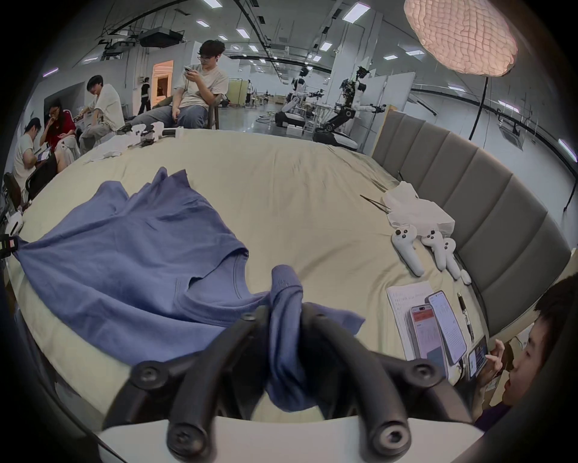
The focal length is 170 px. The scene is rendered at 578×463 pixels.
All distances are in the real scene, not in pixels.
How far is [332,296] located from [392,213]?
341 millimetres

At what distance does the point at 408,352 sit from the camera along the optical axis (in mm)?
182

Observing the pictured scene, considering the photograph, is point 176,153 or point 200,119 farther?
point 200,119

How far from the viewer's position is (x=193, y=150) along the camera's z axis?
54.1 centimetres

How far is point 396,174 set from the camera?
28.59 inches

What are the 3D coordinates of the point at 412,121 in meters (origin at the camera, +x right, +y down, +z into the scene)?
(0.600, -0.536, 0.576)

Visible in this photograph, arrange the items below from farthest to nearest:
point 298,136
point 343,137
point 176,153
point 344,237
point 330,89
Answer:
1. point 330,89
2. point 298,136
3. point 343,137
4. point 176,153
5. point 344,237

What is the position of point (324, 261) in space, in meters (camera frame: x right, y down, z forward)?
(0.061, 0.051, 0.289)

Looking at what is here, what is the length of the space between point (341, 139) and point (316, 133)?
15.42 inches

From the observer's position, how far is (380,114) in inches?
92.52

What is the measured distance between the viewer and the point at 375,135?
254.5 centimetres

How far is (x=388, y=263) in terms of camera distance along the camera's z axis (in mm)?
315

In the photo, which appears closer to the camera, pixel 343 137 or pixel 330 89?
pixel 343 137

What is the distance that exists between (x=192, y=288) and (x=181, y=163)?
17.52 inches

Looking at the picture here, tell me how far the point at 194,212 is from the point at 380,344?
38.0 cm

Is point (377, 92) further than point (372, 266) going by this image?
Yes

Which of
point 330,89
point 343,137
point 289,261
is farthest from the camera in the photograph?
point 330,89

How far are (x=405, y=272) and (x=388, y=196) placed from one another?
11.79 inches

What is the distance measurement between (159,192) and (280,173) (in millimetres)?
337

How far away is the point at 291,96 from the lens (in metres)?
3.201

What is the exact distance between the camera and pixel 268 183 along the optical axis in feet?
1.447

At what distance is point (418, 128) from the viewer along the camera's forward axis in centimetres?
54.3

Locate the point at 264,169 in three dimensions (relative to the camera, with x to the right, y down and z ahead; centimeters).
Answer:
(-7.7, -19.3, 50.1)
